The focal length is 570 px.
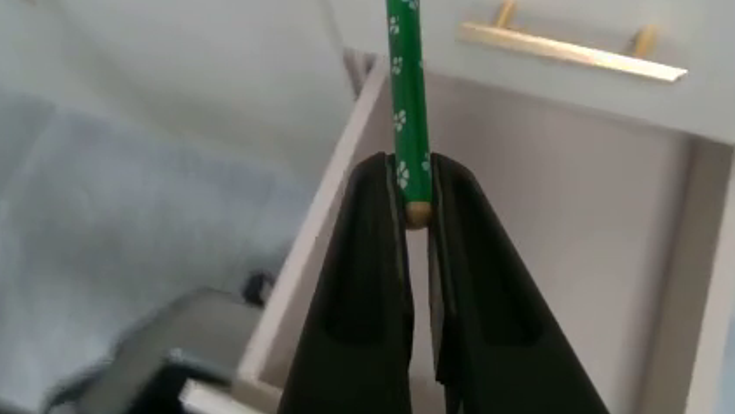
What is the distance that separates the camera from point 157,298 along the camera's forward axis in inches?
43.59

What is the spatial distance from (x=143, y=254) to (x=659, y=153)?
3.079 feet

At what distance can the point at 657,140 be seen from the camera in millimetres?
633

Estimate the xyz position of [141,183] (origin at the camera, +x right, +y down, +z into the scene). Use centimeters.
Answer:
(-47.0, -4.9, 117.8)

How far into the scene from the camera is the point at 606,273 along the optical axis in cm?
61.9

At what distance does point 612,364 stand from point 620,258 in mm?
116

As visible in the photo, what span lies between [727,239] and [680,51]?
0.628 feet

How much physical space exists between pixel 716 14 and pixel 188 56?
50.9 cm

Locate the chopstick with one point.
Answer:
[397, 16]

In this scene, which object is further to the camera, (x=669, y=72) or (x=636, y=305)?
(x=636, y=305)

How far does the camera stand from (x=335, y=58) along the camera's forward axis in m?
0.515

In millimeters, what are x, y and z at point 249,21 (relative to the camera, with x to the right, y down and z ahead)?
(-106, -168, 506)

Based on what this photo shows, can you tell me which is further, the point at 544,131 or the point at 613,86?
the point at 544,131

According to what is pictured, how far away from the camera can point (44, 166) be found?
4.045ft

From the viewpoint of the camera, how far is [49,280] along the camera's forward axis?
1.166m

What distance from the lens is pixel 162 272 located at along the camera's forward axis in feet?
3.668

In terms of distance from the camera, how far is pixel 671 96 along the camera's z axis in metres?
0.403

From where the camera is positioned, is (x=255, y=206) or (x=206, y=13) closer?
(x=206, y=13)
